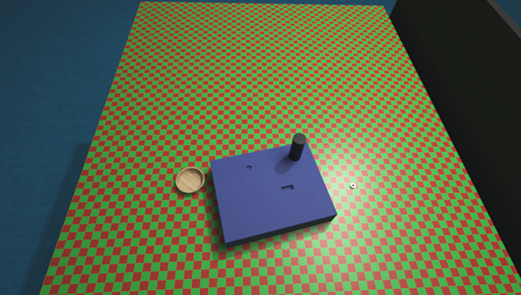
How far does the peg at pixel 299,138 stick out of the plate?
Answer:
0.067 metres
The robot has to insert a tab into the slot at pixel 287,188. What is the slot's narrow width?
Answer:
0.009 metres
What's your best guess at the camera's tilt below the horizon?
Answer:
58 degrees
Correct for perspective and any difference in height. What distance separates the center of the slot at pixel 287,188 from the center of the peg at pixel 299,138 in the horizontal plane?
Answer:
0.077 metres
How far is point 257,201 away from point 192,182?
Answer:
0.155 metres
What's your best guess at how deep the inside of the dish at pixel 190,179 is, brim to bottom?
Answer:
0.011 metres
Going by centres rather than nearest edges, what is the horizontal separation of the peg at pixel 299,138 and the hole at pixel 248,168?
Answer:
0.102 metres
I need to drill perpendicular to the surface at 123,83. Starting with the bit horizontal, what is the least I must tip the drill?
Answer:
90 degrees
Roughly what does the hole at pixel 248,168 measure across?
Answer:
0.012 metres
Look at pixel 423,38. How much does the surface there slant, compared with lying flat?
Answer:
90 degrees
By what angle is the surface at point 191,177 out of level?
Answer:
0 degrees
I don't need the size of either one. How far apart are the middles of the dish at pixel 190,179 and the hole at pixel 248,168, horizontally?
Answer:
0.124 metres
